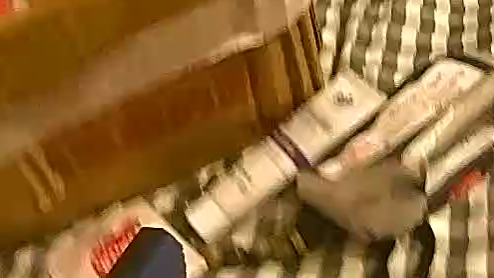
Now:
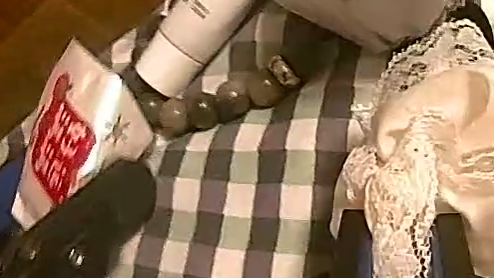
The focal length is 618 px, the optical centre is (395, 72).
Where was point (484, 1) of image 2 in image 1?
[432, 220]
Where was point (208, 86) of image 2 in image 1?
[239, 240]
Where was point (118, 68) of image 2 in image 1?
[160, 209]
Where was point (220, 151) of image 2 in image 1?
out of view
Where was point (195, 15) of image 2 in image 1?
[238, 190]
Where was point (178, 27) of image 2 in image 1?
[224, 195]
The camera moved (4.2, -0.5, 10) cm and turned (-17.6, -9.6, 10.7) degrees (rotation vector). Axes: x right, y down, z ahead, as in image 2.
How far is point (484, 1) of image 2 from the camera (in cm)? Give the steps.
In image 1: (432, 220)
Lens distortion: small
Corrected for the turn = (432, 220) rotated by (17.6, 9.6, -10.7) degrees = (545, 10)
Shift in x = 545 - 484 = 61 px
Pixels from centre = 545 - 395 = 150 px
Depth = (focal length · move right - pixels from centre · move ahead) / shift = (618 · 4.2 - 150 · 10) / 61 = (2595.6 - 1500) / 61 = 1095.6 / 61 = 18.0 cm
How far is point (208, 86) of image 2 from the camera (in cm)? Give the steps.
In image 1: (239, 240)
Lens distortion: too large to triangulate
Depth ≈ 19.6 cm
